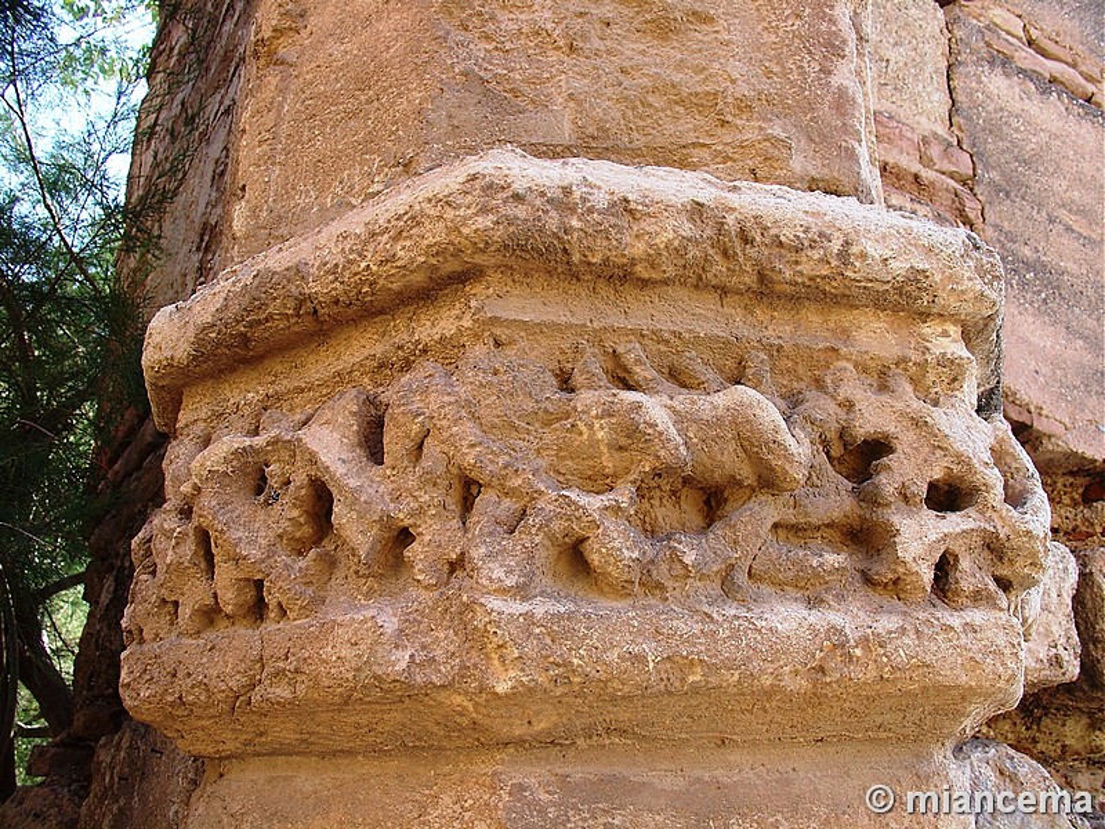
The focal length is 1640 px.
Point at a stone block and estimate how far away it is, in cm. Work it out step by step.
Position in the image: (1054, 625)
Endpoints: (1046, 687), (1062, 546)
Size in pixels = sqrt((1062 - 1046)^2 + (687 - 546)^2) = 142 px
True size: about 14.2 cm
Depth = focal length * true size / size in pixels = 1640 * 14.2 / 142 = 164.0 cm
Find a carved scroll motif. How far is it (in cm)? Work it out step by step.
Position in the image: (590, 495)
Endpoints: (162, 509), (1032, 481)
Size in pixels = sqrt((1032 - 162)^2 + (509 - 481)^2) = 870 px
True size: about 62.5 cm
Depth = focal length * true size / size in pixels = 1640 * 62.5 / 870 = 117.8 cm
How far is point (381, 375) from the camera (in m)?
1.23
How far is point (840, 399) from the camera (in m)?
1.24
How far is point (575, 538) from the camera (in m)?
1.12
